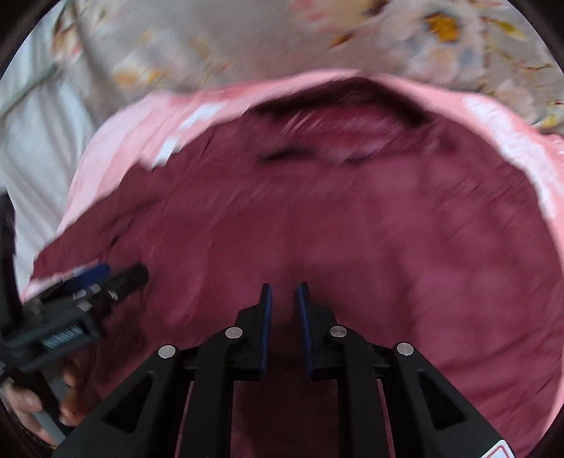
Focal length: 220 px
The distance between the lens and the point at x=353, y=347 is 6.8 cm.
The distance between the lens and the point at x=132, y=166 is 28.3 cm.
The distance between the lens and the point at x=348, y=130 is 22.7 cm.
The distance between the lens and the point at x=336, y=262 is 14.2 cm.
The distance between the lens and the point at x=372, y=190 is 17.2 cm.
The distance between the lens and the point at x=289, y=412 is 8.9 cm.
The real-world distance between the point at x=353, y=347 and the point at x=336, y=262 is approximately 7.8 cm.
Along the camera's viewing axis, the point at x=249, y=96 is 36.9 cm out.
